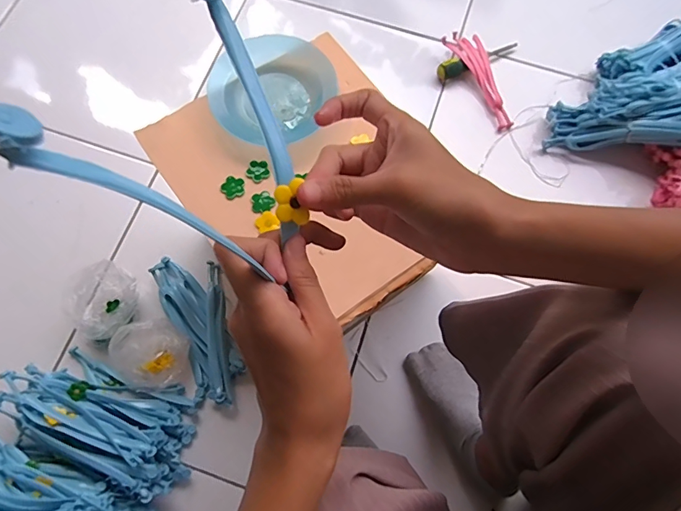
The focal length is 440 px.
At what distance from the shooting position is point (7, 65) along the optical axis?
754mm

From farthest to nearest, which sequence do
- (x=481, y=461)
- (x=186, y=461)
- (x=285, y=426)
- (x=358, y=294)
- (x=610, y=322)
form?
(x=186, y=461)
(x=481, y=461)
(x=358, y=294)
(x=610, y=322)
(x=285, y=426)

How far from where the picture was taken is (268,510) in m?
0.216

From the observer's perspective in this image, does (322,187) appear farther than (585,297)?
No

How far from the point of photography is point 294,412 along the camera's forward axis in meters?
0.218

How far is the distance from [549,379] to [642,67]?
65.9cm

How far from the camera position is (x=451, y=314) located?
46.9cm

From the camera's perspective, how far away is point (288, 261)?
236 mm

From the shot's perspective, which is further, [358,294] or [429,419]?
[429,419]

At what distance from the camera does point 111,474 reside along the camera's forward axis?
1.685 feet

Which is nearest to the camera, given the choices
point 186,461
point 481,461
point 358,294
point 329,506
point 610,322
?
point 329,506

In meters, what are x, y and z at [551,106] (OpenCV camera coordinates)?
(0.345, -0.245, 0.743)

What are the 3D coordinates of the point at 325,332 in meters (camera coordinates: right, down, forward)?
(-0.008, 0.040, 0.227)

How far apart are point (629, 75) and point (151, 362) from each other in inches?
32.91

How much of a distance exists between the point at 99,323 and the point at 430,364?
1.486 feet

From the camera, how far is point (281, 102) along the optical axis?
0.472 metres

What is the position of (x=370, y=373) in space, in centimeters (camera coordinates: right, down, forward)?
(4.2, 16.8, 62.6)

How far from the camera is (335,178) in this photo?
0.230m

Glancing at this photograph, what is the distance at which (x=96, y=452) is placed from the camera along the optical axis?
0.512 metres

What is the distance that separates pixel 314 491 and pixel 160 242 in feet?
1.780

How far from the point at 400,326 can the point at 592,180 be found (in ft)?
1.546

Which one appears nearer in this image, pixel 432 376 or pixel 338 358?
pixel 338 358

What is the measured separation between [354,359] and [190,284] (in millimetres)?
263
